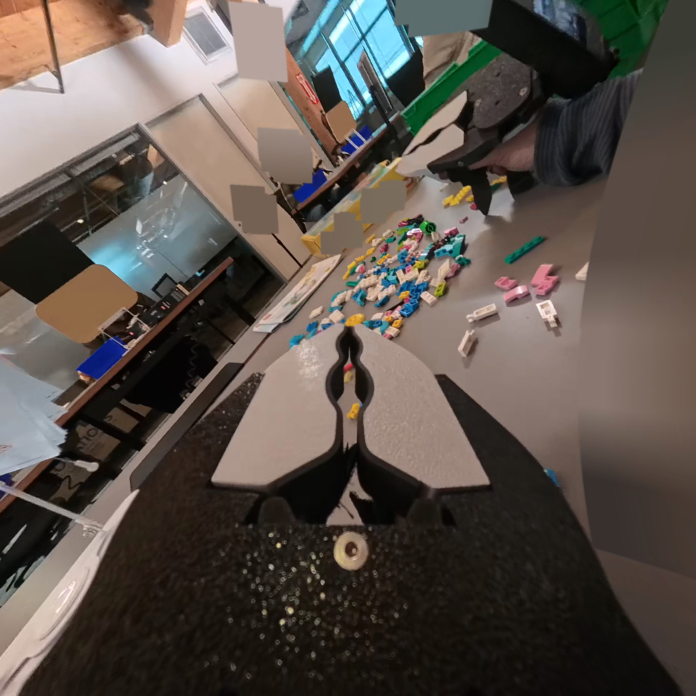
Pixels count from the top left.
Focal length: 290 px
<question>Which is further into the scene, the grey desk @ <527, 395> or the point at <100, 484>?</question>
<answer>the point at <100, 484></answer>
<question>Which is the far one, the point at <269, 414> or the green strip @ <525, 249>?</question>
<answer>the green strip @ <525, 249></answer>
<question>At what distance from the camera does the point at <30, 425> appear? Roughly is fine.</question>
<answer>32 centimeters</answer>
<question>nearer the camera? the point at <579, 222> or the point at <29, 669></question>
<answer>the point at <579, 222></answer>
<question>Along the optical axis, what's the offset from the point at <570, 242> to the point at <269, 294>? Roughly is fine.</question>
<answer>417 centimeters</answer>
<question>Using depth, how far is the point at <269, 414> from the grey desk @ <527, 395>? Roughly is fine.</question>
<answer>15 centimeters</answer>
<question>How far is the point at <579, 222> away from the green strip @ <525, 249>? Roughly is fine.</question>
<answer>4 centimeters</answer>
